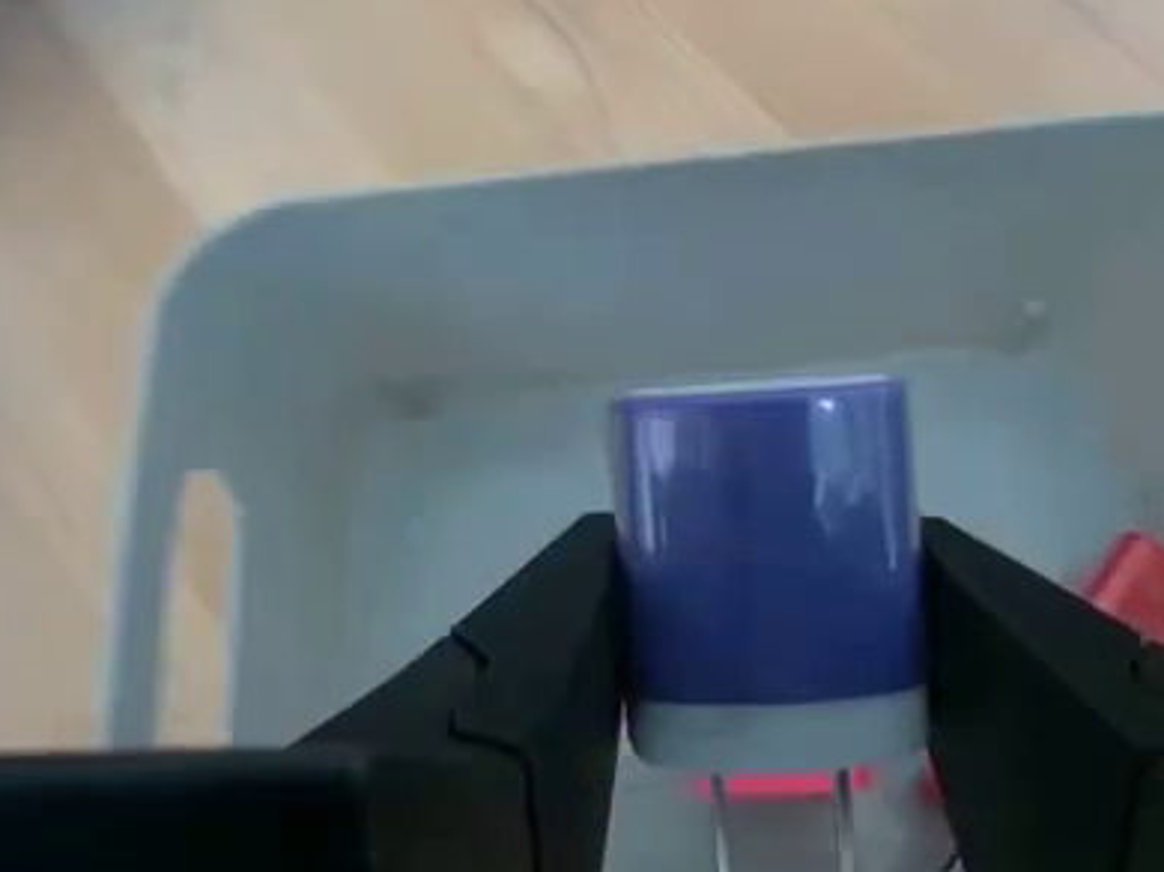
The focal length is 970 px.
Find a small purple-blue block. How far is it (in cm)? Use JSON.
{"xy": [768, 559], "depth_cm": 8.5}
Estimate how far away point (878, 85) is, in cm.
27.4
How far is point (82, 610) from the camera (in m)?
0.219
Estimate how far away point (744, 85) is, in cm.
27.5
